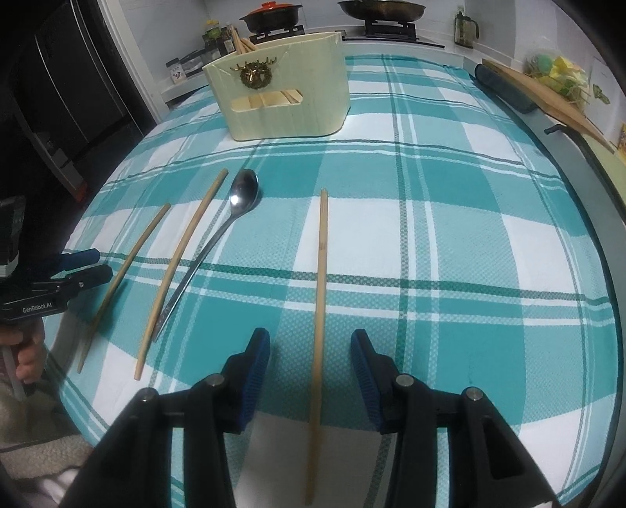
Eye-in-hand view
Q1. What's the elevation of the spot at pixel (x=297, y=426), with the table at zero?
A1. It's 0 mm up.

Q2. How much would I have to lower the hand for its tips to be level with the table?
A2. The drop is 17 mm.

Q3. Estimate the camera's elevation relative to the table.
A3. It's 146 mm up.

